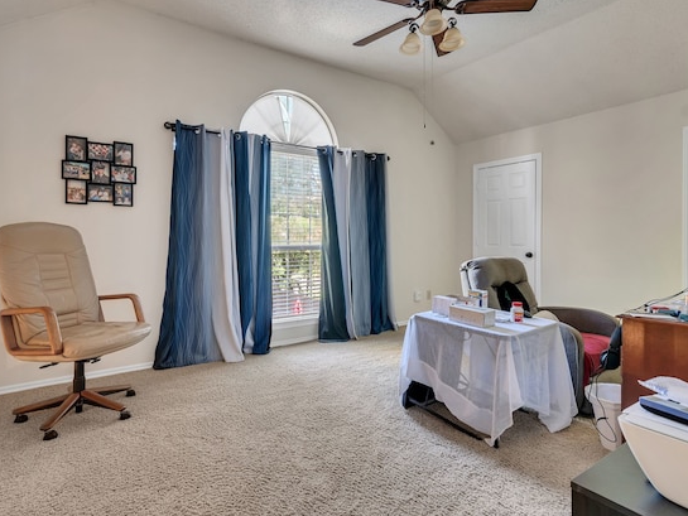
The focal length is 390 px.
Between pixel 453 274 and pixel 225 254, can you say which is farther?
pixel 453 274

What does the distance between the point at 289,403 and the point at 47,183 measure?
2.33 metres

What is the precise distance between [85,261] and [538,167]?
14.9ft

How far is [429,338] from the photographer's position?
233 centimetres

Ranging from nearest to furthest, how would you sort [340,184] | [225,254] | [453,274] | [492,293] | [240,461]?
[240,461]
[492,293]
[225,254]
[340,184]
[453,274]

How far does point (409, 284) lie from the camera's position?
4.84 metres

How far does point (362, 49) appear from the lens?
378cm

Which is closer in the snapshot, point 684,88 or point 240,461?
point 240,461

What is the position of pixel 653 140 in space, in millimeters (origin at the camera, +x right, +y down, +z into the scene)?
(2831, -1077, 3714)

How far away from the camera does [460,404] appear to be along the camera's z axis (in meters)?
2.11

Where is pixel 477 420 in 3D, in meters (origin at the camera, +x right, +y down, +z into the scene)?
(0.68, 0.84, 2.03)

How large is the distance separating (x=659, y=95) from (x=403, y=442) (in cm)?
388

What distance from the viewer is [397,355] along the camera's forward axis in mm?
3558

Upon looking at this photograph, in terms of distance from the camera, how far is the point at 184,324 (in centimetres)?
318

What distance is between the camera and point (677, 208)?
3.57m

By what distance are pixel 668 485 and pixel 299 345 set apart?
3.28 metres

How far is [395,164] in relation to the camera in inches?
185

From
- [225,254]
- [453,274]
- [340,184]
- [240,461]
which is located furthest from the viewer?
[453,274]

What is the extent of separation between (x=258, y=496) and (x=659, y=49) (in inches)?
171

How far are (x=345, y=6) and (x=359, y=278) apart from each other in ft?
8.14

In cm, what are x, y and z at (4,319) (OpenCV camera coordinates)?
(-188, 34, 206)

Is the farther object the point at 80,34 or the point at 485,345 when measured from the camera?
the point at 80,34

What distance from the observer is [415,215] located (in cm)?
492
